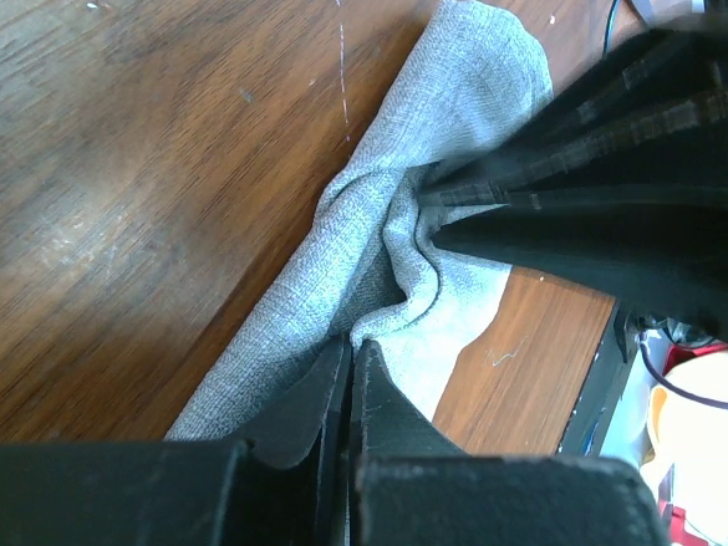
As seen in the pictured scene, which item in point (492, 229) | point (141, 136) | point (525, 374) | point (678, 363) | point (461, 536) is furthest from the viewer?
point (678, 363)

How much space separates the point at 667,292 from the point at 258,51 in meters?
0.110

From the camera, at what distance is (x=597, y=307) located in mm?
400

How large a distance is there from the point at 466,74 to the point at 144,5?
0.088m

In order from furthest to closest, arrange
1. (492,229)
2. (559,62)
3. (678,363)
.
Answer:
(678,363) → (559,62) → (492,229)

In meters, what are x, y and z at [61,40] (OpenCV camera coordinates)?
(-0.054, -0.042, 0.088)

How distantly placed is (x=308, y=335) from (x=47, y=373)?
0.056m

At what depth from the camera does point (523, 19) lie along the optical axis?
217mm

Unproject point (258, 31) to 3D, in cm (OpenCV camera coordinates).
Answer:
(-2.6, -5.8, 11.7)

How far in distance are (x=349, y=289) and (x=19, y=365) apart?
7.8 cm

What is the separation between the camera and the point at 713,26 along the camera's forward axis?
4.16 inches

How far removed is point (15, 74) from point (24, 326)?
45mm

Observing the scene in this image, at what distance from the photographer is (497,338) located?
9.91 inches

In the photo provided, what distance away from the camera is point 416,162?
5.33 inches

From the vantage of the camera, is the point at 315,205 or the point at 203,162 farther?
the point at 315,205

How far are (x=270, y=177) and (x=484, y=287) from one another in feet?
0.273

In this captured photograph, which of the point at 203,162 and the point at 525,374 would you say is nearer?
the point at 203,162

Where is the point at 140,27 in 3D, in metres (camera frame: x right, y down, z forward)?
(-0.045, -0.049, 0.097)

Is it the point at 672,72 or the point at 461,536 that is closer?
the point at 461,536

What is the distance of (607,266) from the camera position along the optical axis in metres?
0.112

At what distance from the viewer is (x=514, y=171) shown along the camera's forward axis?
4.97 inches

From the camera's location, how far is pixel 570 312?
1.124 ft

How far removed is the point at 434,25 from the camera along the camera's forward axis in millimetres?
149
